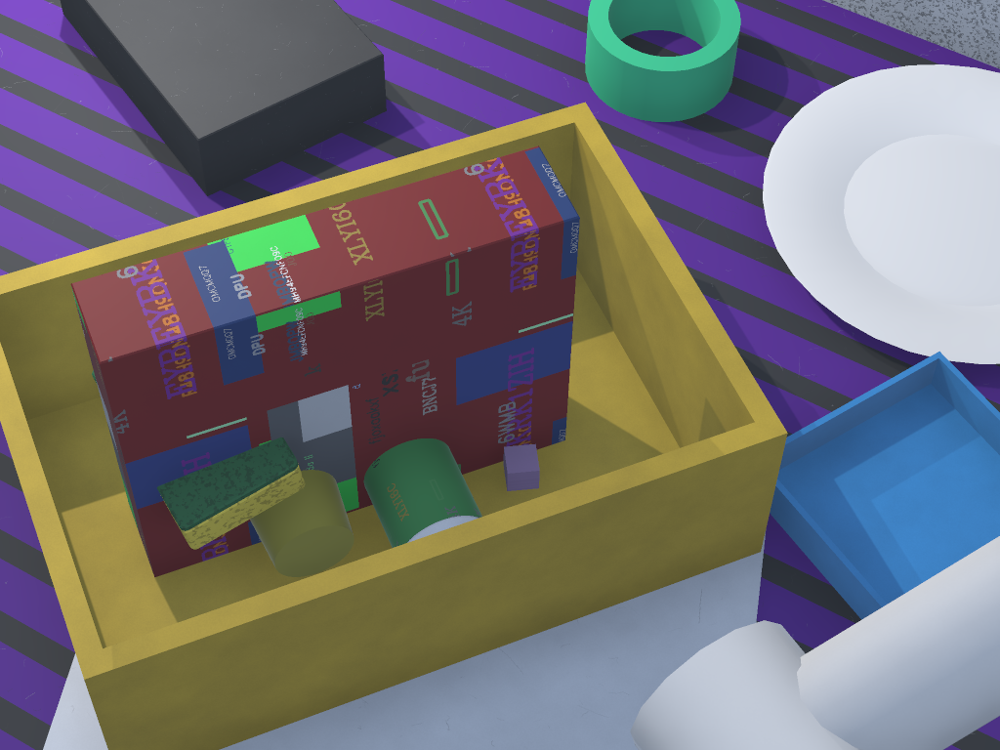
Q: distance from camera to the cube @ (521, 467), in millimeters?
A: About 1130mm.
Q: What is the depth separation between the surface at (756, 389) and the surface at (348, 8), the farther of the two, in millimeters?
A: About 345mm.
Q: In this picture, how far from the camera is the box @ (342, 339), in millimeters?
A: About 1002mm.
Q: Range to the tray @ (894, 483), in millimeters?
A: About 1150mm.
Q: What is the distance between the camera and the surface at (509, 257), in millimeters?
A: About 1004mm.
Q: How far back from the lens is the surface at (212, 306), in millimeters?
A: About 963mm.
